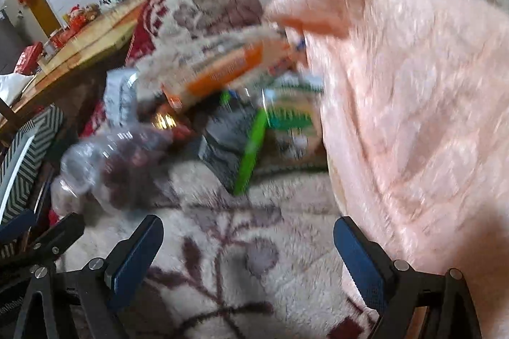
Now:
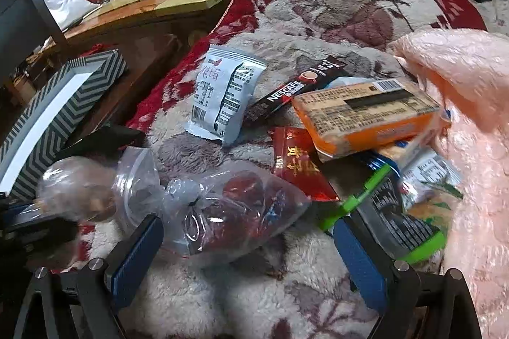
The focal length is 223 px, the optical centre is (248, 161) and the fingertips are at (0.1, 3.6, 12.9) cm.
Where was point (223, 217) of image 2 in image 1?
[111, 164]
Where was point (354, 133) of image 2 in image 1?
[189, 83]
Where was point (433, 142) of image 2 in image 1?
[294, 67]
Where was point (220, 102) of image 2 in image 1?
[119, 107]
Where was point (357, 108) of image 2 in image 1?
[198, 69]
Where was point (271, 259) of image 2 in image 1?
[165, 192]
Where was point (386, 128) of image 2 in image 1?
[218, 70]
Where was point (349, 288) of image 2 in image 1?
[227, 194]
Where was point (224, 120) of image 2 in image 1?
[124, 119]
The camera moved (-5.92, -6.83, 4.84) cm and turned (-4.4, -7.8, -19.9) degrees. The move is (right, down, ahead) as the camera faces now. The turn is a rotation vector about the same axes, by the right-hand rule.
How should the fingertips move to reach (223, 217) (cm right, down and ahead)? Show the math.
Same point in image 1: (111, 164)
Lens distortion: too large to triangulate
Depth: about 10.6 cm
Right of the camera = (x - centre x) * depth / focal length = (223 - 248) * 10.6 / 223 = -1.2 cm
Down from the camera = (y - centre y) * depth / focal length = (217 - 161) * 10.6 / 223 = 2.7 cm
From the fingertips = (right, down, depth) - fingertips = (-1.2, 2.7, 10.6) - (0.1, 3.6, 12.9) = (-1.3, -0.9, -2.3) cm
Between the fingers? maybe
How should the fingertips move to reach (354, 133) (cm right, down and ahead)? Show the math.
Same point in image 1: (189, 83)
Lens distortion: too large to triangulate
Depth: about 11.9 cm
Right of the camera: about 6.2 cm
Down from the camera: about -1.7 cm
From the fingertips = (right, down, depth) - fingertips = (6.2, -1.7, 11.9) - (0.1, 3.6, 12.9) = (6.1, -5.3, -1.0) cm
Between the fingers? no
